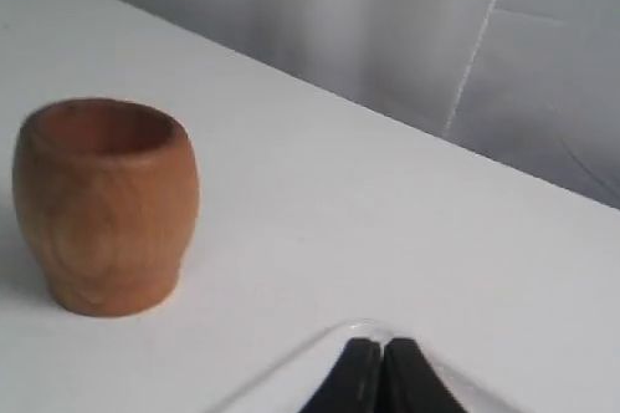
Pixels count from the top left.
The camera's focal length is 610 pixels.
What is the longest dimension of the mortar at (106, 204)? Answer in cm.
13.8 cm.
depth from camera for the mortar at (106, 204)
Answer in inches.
13.2 in.
